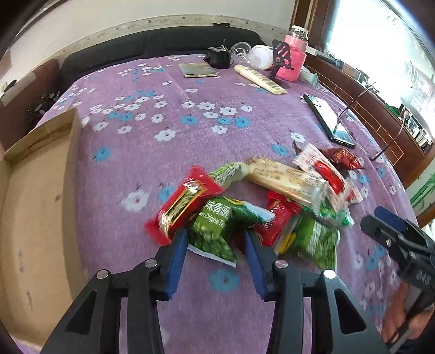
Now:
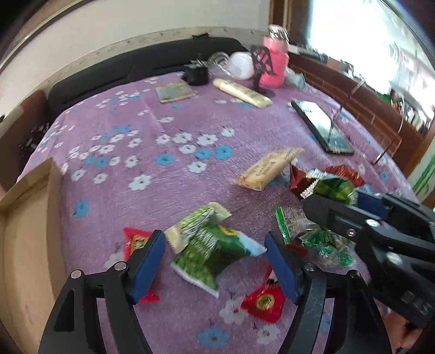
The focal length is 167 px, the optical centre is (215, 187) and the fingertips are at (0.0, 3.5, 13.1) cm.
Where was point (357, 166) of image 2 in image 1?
[356, 156]
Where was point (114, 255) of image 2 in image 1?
[133, 193]
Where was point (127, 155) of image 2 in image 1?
[153, 113]
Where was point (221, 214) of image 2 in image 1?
[245, 169]
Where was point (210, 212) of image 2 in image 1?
[235, 166]
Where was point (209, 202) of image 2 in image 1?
[229, 157]
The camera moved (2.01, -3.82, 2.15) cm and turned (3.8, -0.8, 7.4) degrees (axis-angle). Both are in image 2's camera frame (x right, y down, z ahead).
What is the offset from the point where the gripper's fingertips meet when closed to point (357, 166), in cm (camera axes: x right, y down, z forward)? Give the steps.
Match in image 1: (356, 156)
Lens distortion: too large to triangulate
Depth ≈ 20.4 cm
Right of the camera ≈ 24.1 cm
Down from the camera ≈ -3.6 cm
Offset = (right, down, depth) - fingertips = (24.1, -3.6, 20.4) - (0.0, 3.5, 13.1) = (24.1, -7.1, 7.3) cm
Between the fingers? no
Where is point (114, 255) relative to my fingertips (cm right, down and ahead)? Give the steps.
Match in image 1: (133, 193)
Lens distortion: too large to triangulate
Depth ≈ 12.7 cm
Right of the camera ≈ -9.5 cm
Down from the camera ≈ 6.3 cm
Offset = (right, down, depth) - fingertips = (-9.5, 6.3, 12.7) - (0.0, 3.5, 13.1) = (-9.5, 2.8, -0.4) cm
Between the fingers? no
